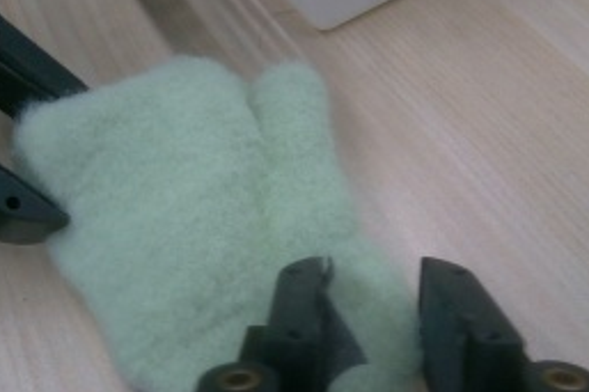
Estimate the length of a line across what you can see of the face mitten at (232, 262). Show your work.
Physical span: about 5.4 cm
Endpoints: (98, 318), (354, 212)
Span in the image = sqrt((354 - 98)^2 + (318 - 212)^2) = 277 px
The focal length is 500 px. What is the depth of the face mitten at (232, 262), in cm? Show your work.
Depth = focal length * physical span / span in the image = 500 * 5.4 / 277 = 9.7 cm
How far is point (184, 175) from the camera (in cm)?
9.7
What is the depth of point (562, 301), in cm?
11.9
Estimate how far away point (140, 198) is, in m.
0.098
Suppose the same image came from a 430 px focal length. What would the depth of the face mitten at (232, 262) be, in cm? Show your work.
Depth = focal length * physical span / span in the image = 430 * 5.4 / 277 = 8.4 cm
